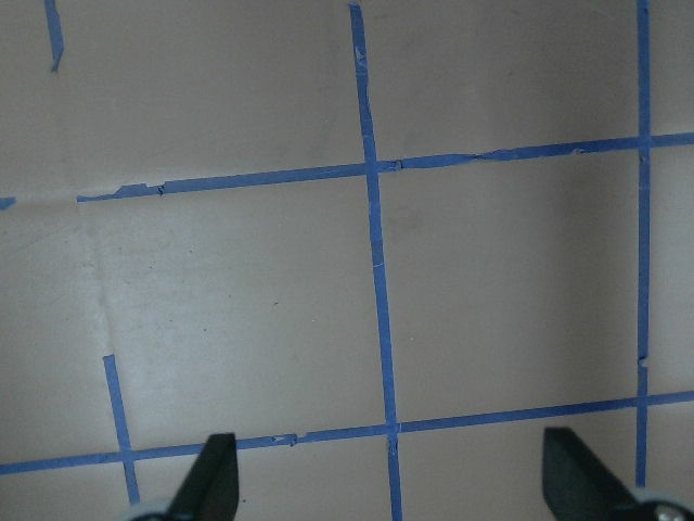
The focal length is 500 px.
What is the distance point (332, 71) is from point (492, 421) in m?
0.348

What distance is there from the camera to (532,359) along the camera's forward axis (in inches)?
18.37

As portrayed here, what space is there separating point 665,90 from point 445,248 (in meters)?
0.230

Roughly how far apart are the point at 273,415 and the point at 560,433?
36.5 centimetres

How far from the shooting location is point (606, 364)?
1.542ft

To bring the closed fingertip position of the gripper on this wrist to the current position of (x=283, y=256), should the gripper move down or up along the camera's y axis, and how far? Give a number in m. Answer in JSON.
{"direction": "up", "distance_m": 0.061}

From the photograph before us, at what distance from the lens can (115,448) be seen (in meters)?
0.466

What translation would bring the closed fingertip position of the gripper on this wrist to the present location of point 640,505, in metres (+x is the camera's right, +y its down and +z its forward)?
(0.051, -0.005, -0.052)

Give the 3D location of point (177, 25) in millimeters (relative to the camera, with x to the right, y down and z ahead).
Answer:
(-139, -190, 407)

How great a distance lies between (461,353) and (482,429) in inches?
3.10

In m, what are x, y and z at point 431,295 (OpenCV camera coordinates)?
(0.073, 0.032, 0.453)

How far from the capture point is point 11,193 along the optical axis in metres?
0.424

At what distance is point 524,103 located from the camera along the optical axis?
1.402ft

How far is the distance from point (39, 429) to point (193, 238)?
9.07 inches

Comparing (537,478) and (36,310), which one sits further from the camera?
(537,478)

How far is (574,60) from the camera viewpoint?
42.3 cm

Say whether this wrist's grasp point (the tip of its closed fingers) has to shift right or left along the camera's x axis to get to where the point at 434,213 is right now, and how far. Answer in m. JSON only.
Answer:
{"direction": "right", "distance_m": 0.062}

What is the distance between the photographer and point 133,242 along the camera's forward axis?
0.435m

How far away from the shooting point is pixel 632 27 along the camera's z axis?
0.420 m

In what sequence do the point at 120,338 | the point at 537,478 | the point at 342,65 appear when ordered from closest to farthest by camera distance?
1. the point at 342,65
2. the point at 120,338
3. the point at 537,478

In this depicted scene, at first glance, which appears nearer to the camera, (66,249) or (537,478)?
(66,249)

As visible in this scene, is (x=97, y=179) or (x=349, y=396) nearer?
(x=97, y=179)

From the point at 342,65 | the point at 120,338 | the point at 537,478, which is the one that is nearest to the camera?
the point at 342,65

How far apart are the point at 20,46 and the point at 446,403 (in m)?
0.475

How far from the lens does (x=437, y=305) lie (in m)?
0.454

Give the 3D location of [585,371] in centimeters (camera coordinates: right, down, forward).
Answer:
(22.0, 10.4, 47.1)

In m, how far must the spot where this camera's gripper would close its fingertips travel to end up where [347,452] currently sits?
0.339
